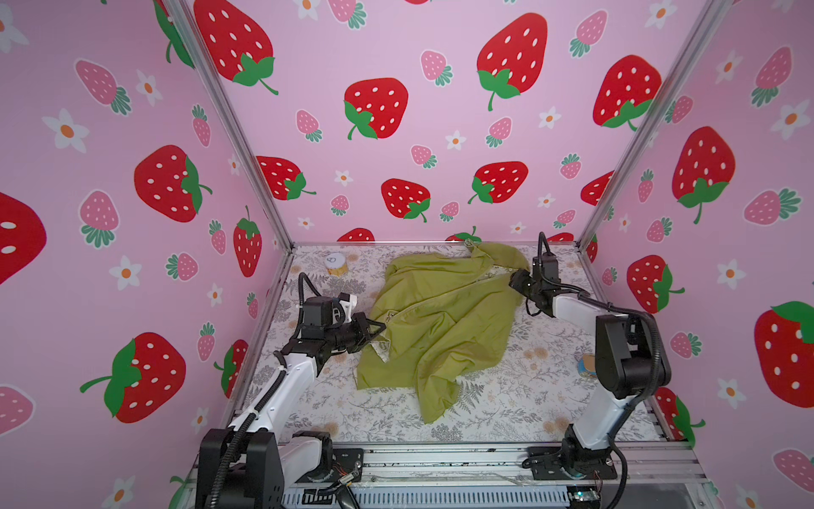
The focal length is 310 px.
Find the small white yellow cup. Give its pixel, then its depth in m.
(335, 264), 1.108 m
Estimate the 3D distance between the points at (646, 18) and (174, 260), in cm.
122.6
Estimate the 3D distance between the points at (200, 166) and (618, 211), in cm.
127.1
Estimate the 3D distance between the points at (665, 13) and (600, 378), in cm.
84.9
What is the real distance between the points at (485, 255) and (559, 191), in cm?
34.4
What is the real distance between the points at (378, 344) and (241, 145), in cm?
71.9
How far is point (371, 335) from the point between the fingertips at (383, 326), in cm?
6.5
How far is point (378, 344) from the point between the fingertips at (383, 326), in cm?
11.5
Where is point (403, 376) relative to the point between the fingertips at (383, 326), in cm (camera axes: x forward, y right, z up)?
5.2, 5.1, -15.0
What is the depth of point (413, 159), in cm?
100.8
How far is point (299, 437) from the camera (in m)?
0.65
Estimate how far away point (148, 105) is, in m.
0.64
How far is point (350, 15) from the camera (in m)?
0.72
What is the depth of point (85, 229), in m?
0.51
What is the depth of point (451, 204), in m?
1.15
